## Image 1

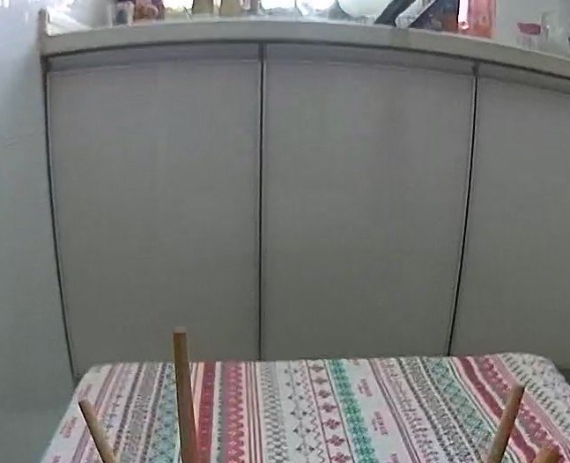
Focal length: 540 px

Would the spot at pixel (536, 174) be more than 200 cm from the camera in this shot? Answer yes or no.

no

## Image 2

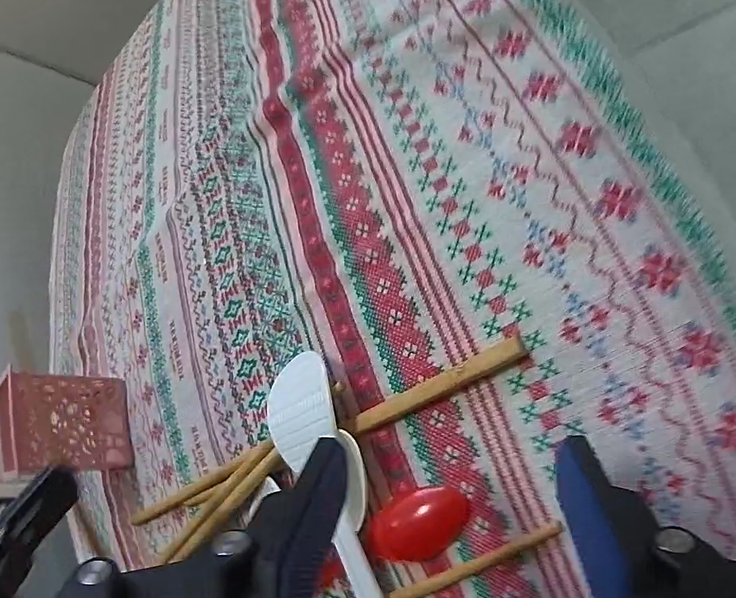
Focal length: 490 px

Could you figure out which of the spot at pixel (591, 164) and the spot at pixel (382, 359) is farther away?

the spot at pixel (382, 359)

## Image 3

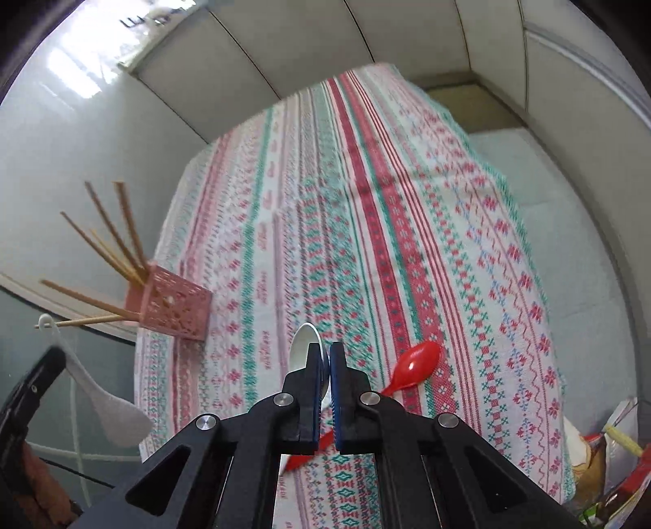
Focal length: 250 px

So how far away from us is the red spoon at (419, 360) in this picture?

18.6 cm

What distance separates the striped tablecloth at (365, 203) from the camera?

26.6 cm

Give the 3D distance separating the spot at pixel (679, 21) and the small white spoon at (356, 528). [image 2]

60.3 cm

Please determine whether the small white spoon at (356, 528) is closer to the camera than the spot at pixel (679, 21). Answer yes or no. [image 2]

yes

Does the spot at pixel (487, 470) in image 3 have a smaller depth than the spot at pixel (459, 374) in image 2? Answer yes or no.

yes

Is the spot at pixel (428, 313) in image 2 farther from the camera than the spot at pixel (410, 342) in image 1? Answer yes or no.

no

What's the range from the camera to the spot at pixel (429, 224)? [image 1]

104.7 cm

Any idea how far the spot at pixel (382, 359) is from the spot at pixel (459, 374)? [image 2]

3.8 cm

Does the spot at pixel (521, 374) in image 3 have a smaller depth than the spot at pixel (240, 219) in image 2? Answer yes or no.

yes

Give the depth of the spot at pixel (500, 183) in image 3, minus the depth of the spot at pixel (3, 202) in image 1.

-58.1 cm

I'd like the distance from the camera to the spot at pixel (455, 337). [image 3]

18.5 cm

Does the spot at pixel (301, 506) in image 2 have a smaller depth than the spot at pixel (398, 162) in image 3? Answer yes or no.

yes

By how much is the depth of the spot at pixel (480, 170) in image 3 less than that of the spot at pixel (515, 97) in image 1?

78.5 cm

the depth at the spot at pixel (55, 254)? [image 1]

101.0 cm

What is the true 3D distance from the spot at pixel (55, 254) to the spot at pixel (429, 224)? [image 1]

74.0 cm

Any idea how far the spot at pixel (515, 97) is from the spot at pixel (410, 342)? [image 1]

56.1 cm

